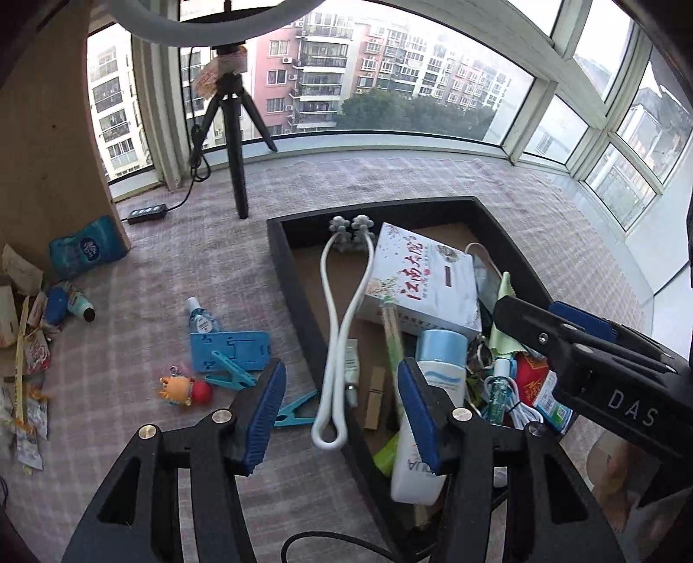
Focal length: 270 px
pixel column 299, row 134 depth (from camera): 42.4 cm
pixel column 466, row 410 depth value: 7.5 cm
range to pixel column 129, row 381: 19.5 cm
